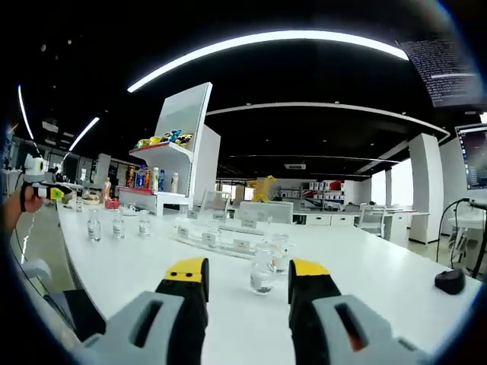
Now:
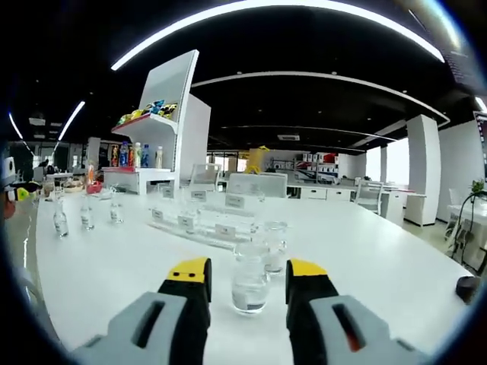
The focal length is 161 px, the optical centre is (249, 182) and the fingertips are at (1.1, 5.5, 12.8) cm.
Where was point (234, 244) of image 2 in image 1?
[250, 255]
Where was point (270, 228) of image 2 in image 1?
[276, 238]
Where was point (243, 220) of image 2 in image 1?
[256, 237]
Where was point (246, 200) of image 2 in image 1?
[257, 222]
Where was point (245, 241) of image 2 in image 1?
[257, 252]
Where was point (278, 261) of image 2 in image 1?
[281, 264]
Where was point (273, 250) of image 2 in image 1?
[278, 254]
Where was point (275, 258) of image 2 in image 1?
[279, 261]
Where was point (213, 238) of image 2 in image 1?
[232, 251]
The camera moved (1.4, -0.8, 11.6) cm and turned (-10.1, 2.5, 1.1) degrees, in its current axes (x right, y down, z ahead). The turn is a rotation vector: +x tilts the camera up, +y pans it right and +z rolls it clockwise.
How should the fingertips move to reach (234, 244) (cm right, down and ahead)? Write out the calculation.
Same point in image 1: (250, 255)
Lens distortion: too large to triangulate
Depth ≈ 33.7 cm
Right of the camera ≈ -3.2 cm
Down from the camera ≈ 13.6 cm
Offset = (right, down, depth) - fingertips = (-3.2, 13.6, 33.7) - (1.1, 5.5, 12.8) = (-4.3, 8.1, 20.9) cm
Is that point where the fingertips would close? no
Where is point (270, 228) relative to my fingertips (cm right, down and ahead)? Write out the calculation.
Same point in image 1: (276, 238)
Lens distortion: too large to triangulate
Depth ≈ 24.0 cm
Right of the camera ≈ 3.3 cm
Down from the camera ≈ 7.0 cm
Offset = (right, down, depth) - fingertips = (3.3, 7.0, 24.0) - (1.1, 5.5, 12.8) = (2.2, 1.5, 11.2) cm
Is that point where the fingertips would close? no
